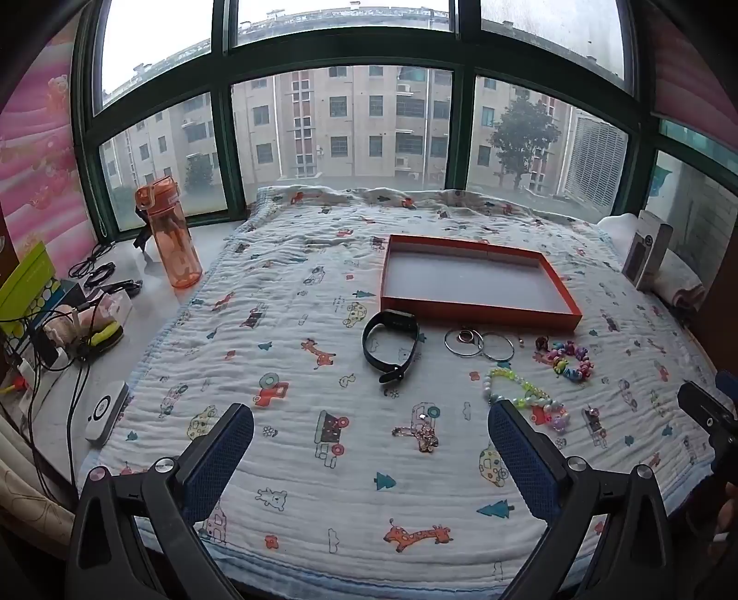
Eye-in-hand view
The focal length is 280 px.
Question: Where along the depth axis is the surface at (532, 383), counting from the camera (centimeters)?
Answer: ~28.5 centimeters

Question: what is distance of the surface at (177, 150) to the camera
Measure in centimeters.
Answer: ~58.4 centimeters

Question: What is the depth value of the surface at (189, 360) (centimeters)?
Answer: ~31.5 centimeters

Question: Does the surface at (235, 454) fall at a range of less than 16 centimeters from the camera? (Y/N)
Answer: Y

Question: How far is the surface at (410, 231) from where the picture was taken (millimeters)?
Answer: ~568 millimeters

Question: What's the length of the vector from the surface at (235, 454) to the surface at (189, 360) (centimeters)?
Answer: ~29.7 centimeters

